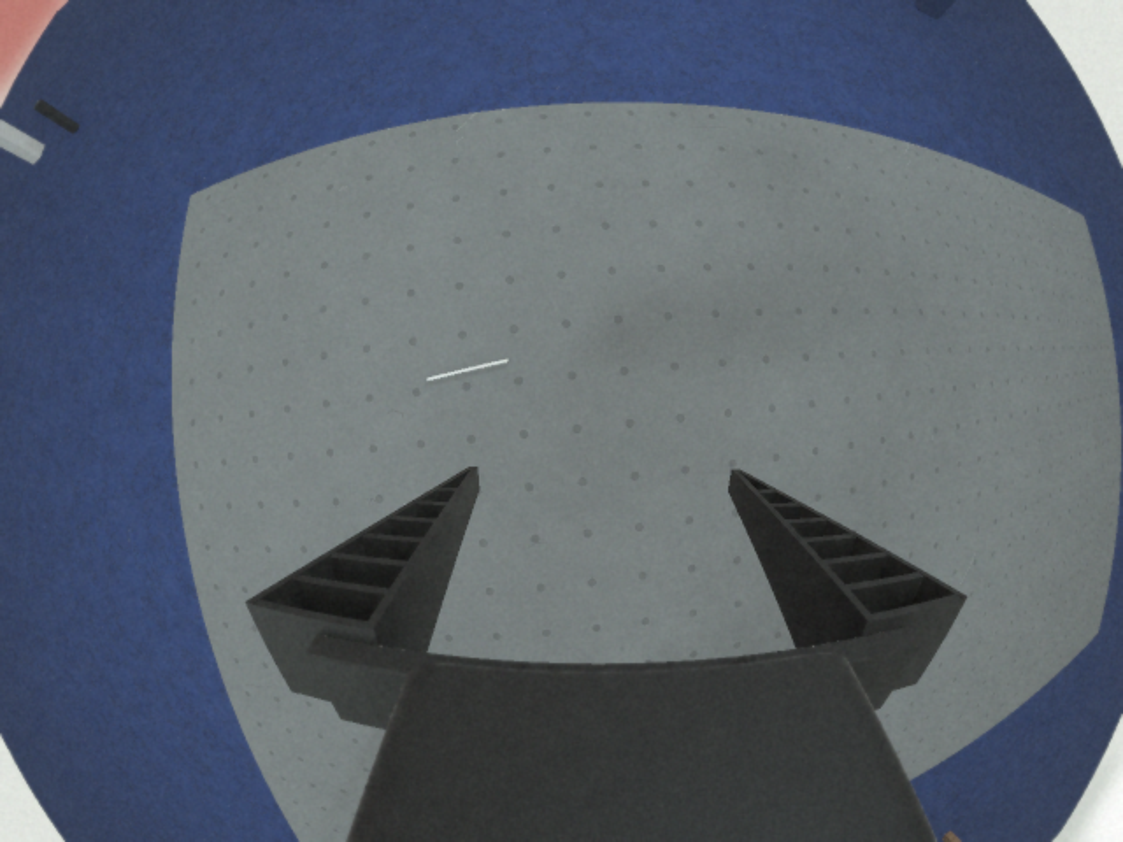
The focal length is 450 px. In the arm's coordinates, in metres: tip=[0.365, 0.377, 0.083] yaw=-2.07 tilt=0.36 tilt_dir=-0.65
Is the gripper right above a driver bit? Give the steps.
Driver bit: at (467, 369)
Where the gripper would land: (585, 460)
Error right in the picture ≈ -0.066 m
Error up in the picture ≈ 0.050 m
Picture right, in the arm's axes = (cos(yaw), sin(yaw)) = (cos(-2.07), sin(-2.07)) = (-0.479, -0.878)
Picture up, in the arm's axes = (-sin(yaw), cos(yaw)) = (0.878, -0.479)
Move = error right × picture right + error up × picture up = -0.066 × (-0.479, -0.878) + 0.050 × (0.878, -0.479) = (0.076, 0.034) m
Target = tip + move = (0.365, 0.377) + (0.076, 0.034) = (0.441, 0.411) m
Distance to move = √(0.076² + 0.034²) = 0.083 m
Lined up (within 0.02 m)? 0.083 ≥ 0.02, so no
